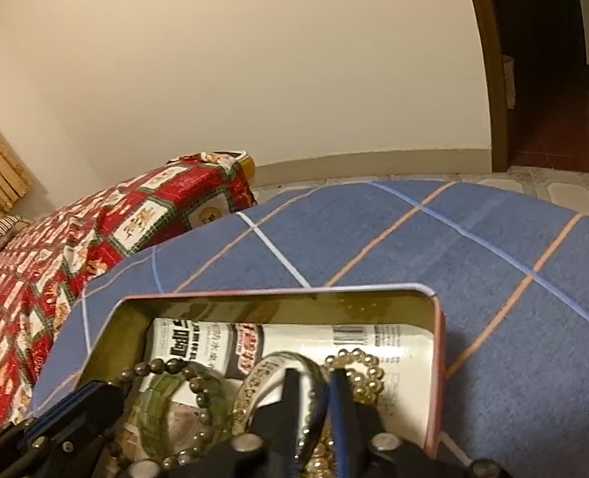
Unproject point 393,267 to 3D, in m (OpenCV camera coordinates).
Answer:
(0.056, 0.015, 0.183)

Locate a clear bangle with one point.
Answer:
(264,367)

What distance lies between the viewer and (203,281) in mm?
241

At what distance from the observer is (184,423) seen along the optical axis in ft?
0.53

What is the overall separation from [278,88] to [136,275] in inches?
45.21

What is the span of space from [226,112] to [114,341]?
1373 mm

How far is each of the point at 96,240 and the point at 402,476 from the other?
0.47 metres

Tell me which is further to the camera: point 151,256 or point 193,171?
point 193,171

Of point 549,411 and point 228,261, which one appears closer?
point 549,411

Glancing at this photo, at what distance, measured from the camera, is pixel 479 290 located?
15.0 cm

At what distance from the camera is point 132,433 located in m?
0.17

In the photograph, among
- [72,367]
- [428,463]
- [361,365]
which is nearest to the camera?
[428,463]

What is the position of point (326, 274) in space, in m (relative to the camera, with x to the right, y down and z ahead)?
(0.019, 0.022, 0.200)

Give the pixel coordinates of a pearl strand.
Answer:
(361,367)

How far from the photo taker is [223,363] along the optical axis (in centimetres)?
18.1

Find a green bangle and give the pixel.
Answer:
(159,416)

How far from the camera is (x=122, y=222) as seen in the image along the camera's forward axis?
0.43 metres

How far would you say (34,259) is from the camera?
0.61 m

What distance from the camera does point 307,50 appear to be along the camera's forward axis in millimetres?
1081

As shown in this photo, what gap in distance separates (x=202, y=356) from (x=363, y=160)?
1275mm
